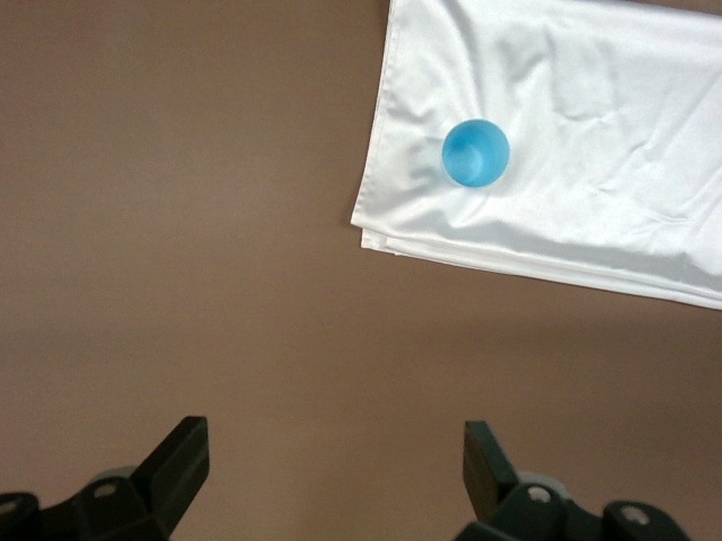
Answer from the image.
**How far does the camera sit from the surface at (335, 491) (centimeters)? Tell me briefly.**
Seen from the camera, the surface at (335, 491) lies at a depth of 62.3cm.

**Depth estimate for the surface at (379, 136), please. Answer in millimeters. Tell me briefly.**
In this image, the depth of the surface at (379, 136) is roughly 561mm.

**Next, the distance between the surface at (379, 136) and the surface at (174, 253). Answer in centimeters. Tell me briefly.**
distance from the surface at (379, 136) to the surface at (174, 253) is roughly 31.4cm

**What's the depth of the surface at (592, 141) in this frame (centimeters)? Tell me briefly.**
From the viewpoint of this photo, the surface at (592, 141) is 55.6cm away.

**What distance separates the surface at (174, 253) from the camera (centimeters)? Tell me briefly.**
The depth of the surface at (174, 253) is 58.8cm.

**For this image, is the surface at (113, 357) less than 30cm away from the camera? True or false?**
False.

